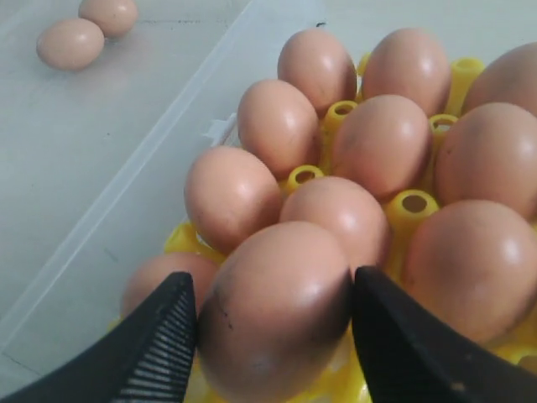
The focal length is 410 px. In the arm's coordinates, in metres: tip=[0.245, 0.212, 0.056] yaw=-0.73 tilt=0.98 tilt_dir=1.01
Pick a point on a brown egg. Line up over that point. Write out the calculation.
Brown egg: pixel (268, 337)
Where the gripper would land: (272, 301)
Gap right in the image ≈ 0.001 m
Gap up in the image ≈ -0.014 m
Image right, in the arm's axes = (cos(yaw), sin(yaw)) = (cos(-0.73), sin(-0.73)) = (0.745, -0.667)
Image up, in the arm's axes = (-sin(yaw), cos(yaw)) = (0.667, 0.745)
Move = gap right × image right + gap up × image up = 0.001 × (0.745, -0.667) + (-0.014) × (0.667, 0.745) = (-0.009, -0.011) m
Goal = tip + move = (0.245, 0.212) + (-0.009, -0.011) = (0.236, 0.201) m
Distance to move = √((-0.009)² + (-0.011)²) = 0.014 m
Already lined up (within 0.02 m)? 0.014 < 0.02, so yes
